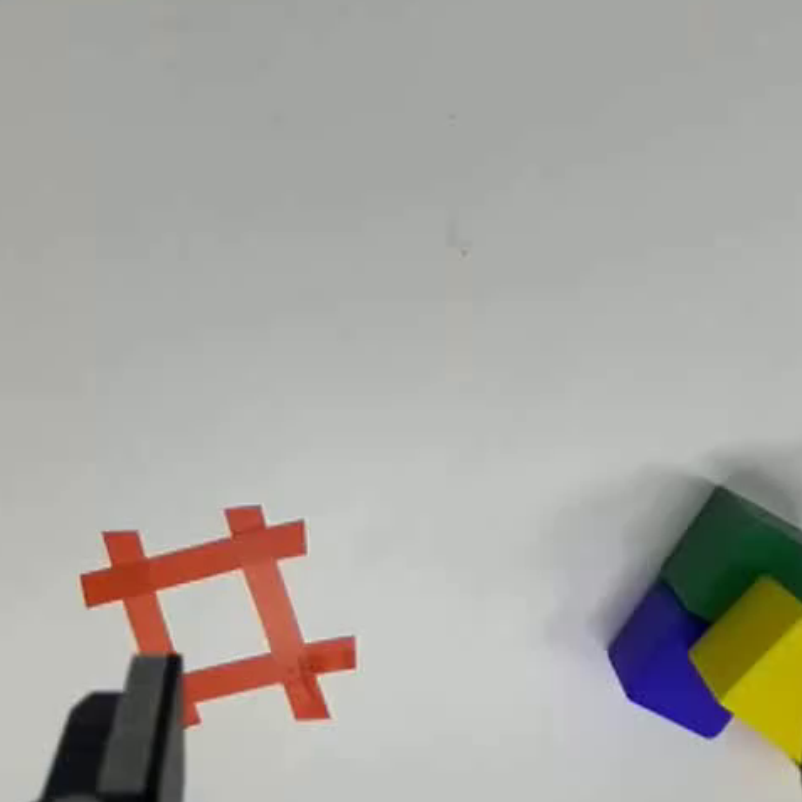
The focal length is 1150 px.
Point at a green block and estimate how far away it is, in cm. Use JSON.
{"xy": [743, 545], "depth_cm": 50.4}
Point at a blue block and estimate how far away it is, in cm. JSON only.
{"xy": [654, 668], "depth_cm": 52.7}
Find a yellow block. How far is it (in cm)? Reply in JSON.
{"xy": [765, 651], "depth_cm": 46.7}
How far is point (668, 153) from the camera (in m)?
0.50
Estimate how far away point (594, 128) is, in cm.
49.8
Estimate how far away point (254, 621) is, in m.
0.59
